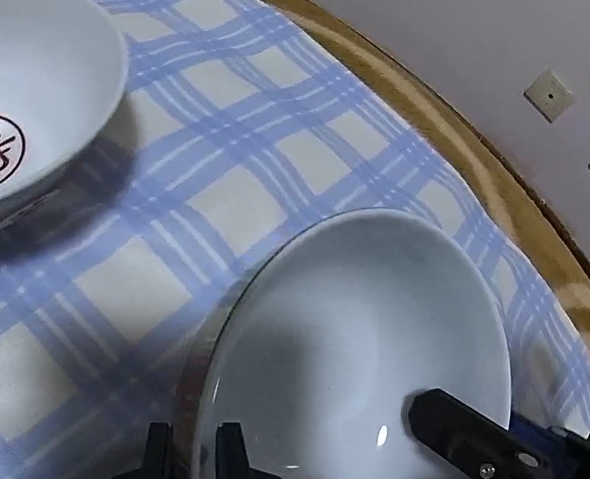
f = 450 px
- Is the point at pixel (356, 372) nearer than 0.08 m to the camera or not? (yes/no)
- no
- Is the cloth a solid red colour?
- No, it isn't.
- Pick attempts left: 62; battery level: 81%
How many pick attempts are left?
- 62 attempts
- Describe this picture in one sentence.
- Two white bowls sit on a blue and white checked cloth, with black gripper parts reaching in at the bottom and a pale wall at the top right.
